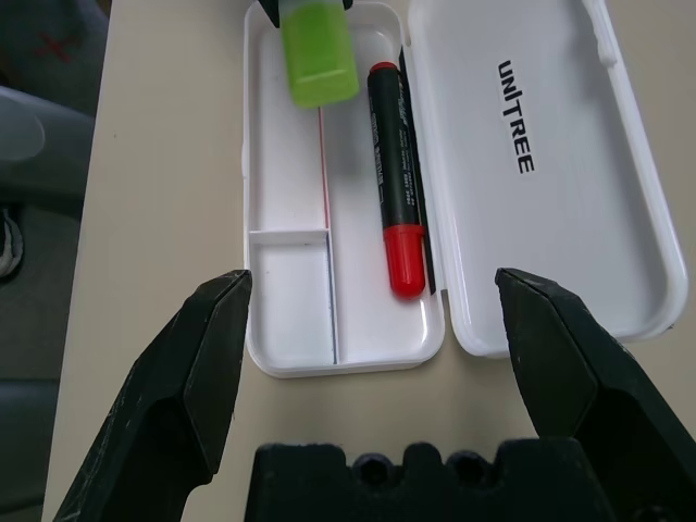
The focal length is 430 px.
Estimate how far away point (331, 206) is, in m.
0.211
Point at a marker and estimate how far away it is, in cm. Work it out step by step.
Pixel: (405, 233)
Edge pixels: (377, 182), (413, 178)
Size in the image = √((413 − 377)² + (182 − 178)²) = 36 px
Real size ≈ 1.7 cm
Depth = focal length × real size ÷ size in the image = 430 × 1.7 ÷ 36 = 20.3 cm
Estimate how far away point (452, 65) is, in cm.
21.1
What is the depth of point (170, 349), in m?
0.084
